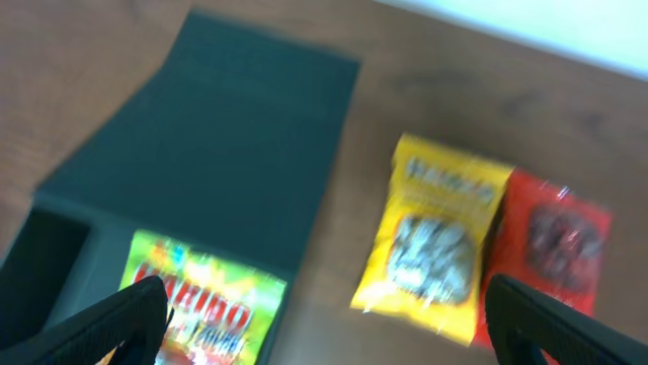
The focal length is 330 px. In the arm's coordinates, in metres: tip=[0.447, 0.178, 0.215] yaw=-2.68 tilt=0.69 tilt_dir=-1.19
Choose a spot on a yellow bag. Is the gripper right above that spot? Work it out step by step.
Yellow bag: at (419, 284)
Going straight down, the gripper lands at: (305, 279)
Offset right in the picture ~ 0.101 m
Offset up in the picture ~ -0.002 m
Picture right, in the arm's axes = (cos(yaw), sin(yaw)) = (cos(-2.68), sin(-2.68)) = (-0.895, -0.445)
Picture up, in the arm's axes = (-sin(yaw), cos(yaw)) = (0.445, -0.895)
Move = offset right * picture right + offset up * picture up = 0.101 * (-0.895, -0.445) + (-0.002) * (0.445, -0.895) = (-0.091, -0.043) m
New position = tip + move = (0.447, 0.178) + (-0.091, -0.043) = (0.356, 0.135) m
Distance to move = sqrt((-0.091)**2 + (-0.043)**2) = 0.101 m
Lined up (within 0.02 m)? 0.101 >= 0.02, so no
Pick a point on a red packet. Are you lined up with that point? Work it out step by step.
Red packet: at (548, 249)
Going straight down, the gripper lands at: (305, 279)
Offset right in the picture ~ 0.224 m
Offset up in the picture ~ 0.029 m
Picture right, in the arm's axes = (cos(yaw), sin(yaw)) = (cos(-2.68), sin(-2.68)) = (-0.895, -0.445)
Picture up, in the arm's axes = (-sin(yaw), cos(yaw)) = (0.445, -0.895)
Move = offset right * picture right + offset up * picture up = 0.224 * (-0.895, -0.445) + 0.029 * (0.445, -0.895) = (-0.188, -0.126) m
New position = tip + move = (0.447, 0.178) + (-0.188, -0.126) = (0.259, 0.052) m
Distance to move = sqrt((-0.188)**2 + (-0.126)**2) = 0.226 m
Lined up (within 0.02 m)? 0.226 >= 0.02, so no
